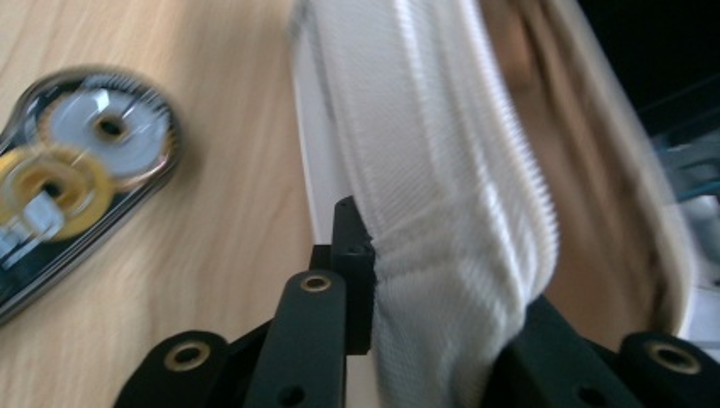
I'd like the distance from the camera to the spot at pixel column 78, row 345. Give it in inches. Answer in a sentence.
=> That's 4.4 in.
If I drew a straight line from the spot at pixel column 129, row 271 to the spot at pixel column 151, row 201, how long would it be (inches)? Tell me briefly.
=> Best guess: 1.1 in.
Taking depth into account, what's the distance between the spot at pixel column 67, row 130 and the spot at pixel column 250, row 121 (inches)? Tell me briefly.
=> ~2.8 in
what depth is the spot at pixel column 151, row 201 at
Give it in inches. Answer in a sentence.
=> The camera is 5.5 in from the spot at pixel column 151, row 201.
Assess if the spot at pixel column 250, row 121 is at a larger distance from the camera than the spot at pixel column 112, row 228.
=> yes
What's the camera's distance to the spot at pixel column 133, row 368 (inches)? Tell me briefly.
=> Estimated at 4.6 in.
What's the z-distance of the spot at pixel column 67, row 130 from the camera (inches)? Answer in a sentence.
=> It's 4.8 in away.
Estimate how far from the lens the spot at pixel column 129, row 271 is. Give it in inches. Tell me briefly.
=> 5.0 in, roughly.
